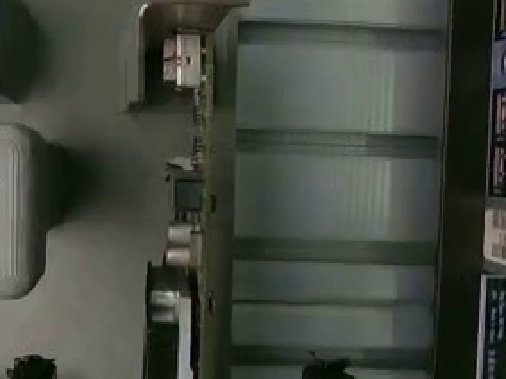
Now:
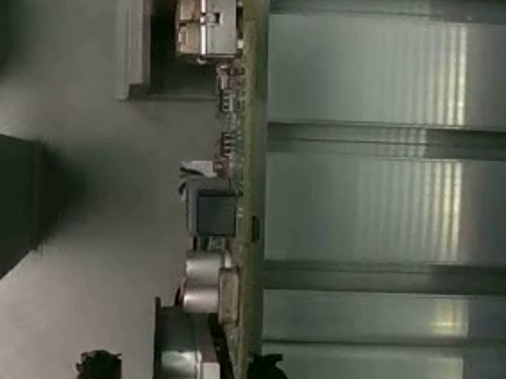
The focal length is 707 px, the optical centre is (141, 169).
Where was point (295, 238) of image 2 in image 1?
[261, 220]
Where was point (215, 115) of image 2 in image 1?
[191, 124]
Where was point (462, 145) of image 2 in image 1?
[390, 146]
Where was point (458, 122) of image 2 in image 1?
[387, 128]
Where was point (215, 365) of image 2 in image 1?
[188, 299]
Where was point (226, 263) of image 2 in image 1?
[195, 228]
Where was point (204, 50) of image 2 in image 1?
[179, 82]
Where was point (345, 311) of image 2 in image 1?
[299, 277]
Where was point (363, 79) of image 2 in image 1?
[312, 94]
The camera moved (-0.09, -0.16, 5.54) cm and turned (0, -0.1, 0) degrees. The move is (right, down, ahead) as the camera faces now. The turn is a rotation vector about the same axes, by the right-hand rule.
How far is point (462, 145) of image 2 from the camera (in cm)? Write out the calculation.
Match in image 1: (390, 146)
Lens distortion: small
Corrected for the turn = (390, 146) rotated by (0, 0.1, 0) degrees = (391, 146)
Shift in x = 391 - 462 = -71 px
Pixels from centre = 391 - 141 = 250 px
Depth = (focal length × move right - pixels from centre × move ahead) / shift = (707 × (-0.09) - 250 × 5.54) / (-71) = (-63.63 - 1385) / (-71) = -1448.63 / (-71) = 20.4 cm
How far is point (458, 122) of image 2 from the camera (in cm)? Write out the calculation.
Match in image 1: (387, 128)
Lens distortion: small
Corrected for the turn = (387, 128) rotated by (0, 0.1, 0) degrees = (388, 128)
Shift in x = 388 - 458 = -70 px
Pixels from centre = 388 - 141 = 247 px
Depth = (focal length × move right - pixels from centre × move ahead) / shift = (707 × (-0.09) - 247 × 5.54) / (-70) = (-63.63 - 1368.38) / (-70) = -1432.01 / (-70) = 20.5 cm
